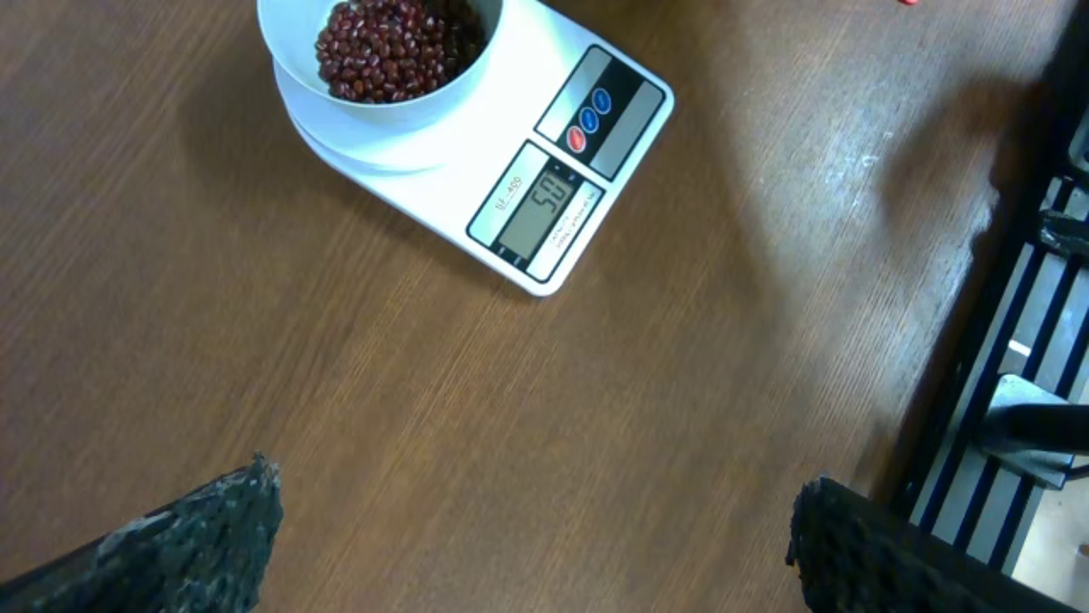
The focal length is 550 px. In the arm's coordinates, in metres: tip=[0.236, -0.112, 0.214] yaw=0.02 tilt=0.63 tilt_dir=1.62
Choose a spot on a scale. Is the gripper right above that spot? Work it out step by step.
Scale: pixel (494, 145)
Spot straight below the gripper: (549, 434)
Error right in the picture ≈ -0.035 m
Error up in the picture ≈ 0.165 m
Picture right, in the arm's axes = (cos(yaw), sin(yaw)) = (cos(0.02), sin(0.02)) = (1.000, 0.020)
Picture up, in the arm's axes = (-sin(yaw), cos(yaw)) = (-0.020, 1.000)
Move = error right * picture right + error up * picture up = -0.035 * (1.000, 0.020) + 0.165 * (-0.020, 1.000) = (-0.038, 0.164) m
New position = tip + move = (0.236, -0.112) + (-0.038, 0.164) = (0.198, 0.052) m
Distance to move = sqrt((-0.038)^2 + 0.164^2) = 0.168 m
Lined up (within 0.02 m)? 0.168 >= 0.02, so no
